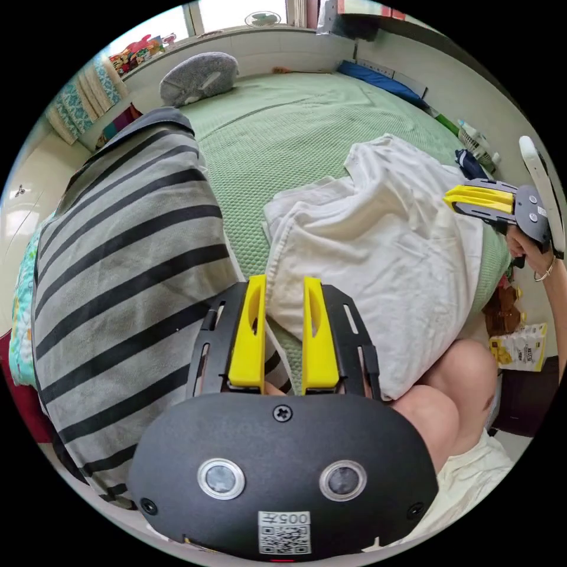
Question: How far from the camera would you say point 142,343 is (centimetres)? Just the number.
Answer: 7

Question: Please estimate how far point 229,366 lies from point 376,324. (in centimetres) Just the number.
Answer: 17

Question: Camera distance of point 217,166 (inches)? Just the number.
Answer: 9

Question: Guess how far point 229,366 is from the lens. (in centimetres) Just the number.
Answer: 7

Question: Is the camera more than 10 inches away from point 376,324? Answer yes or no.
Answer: No

